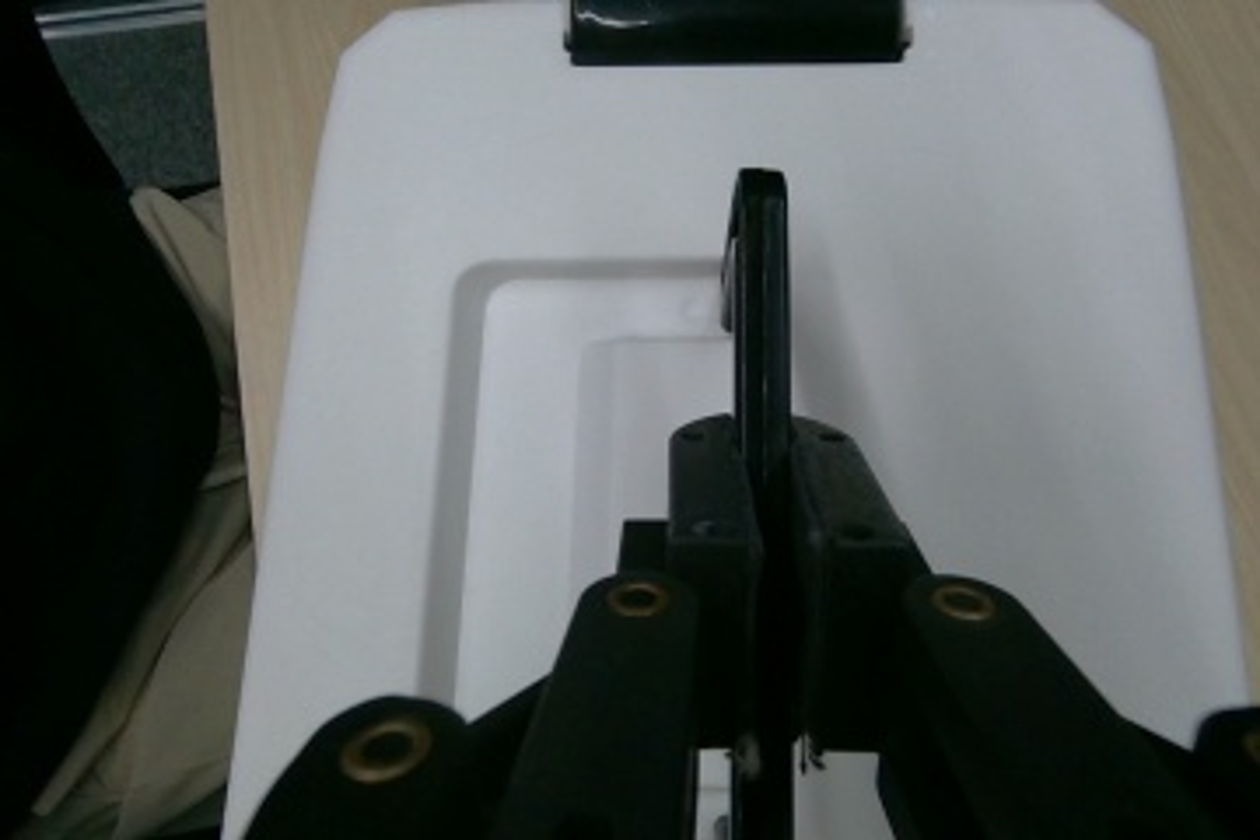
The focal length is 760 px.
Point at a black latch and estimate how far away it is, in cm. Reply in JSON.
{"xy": [698, 43], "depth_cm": 14.7}
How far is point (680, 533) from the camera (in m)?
0.076
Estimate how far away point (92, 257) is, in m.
0.412
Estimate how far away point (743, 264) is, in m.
0.098
